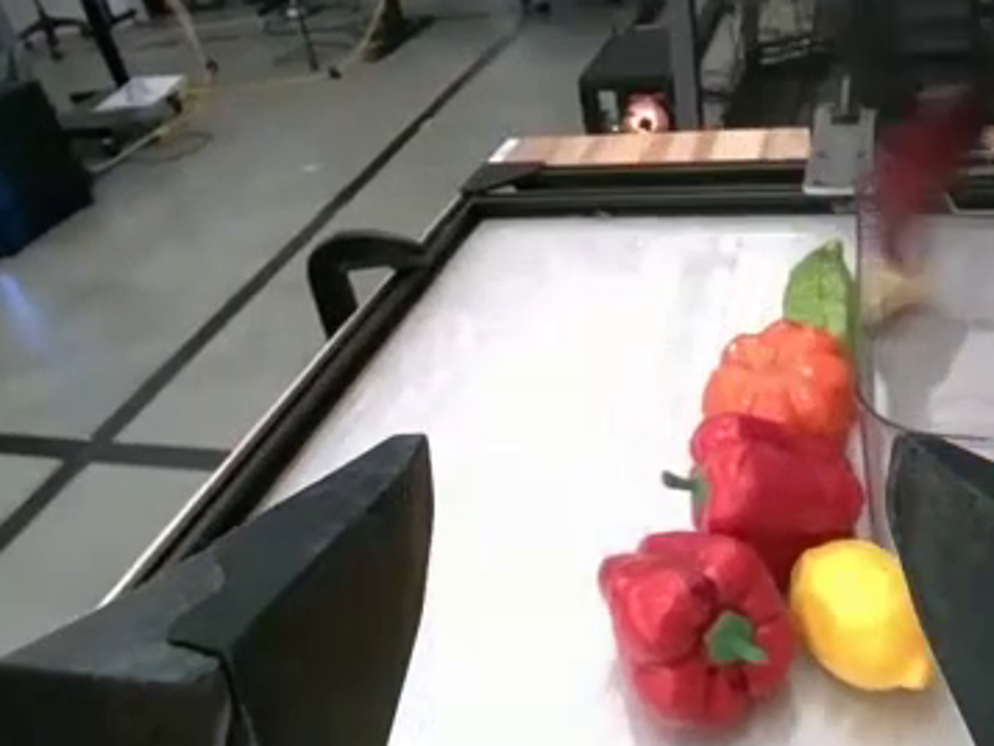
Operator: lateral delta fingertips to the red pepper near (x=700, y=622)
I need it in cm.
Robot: For the red pepper near (x=700, y=622): 3.5 centimeters right.
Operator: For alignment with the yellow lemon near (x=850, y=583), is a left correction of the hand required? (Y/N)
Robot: N
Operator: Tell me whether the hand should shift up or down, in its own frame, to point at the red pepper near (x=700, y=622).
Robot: Move the gripper down.
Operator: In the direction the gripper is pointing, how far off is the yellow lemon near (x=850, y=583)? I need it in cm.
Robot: 19.7 centimeters from the fingertips.
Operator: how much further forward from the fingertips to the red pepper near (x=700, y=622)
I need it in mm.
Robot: Close to 180 millimeters.
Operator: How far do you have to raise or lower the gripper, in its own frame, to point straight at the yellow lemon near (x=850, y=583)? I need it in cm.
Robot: Go 15.8 centimeters down.
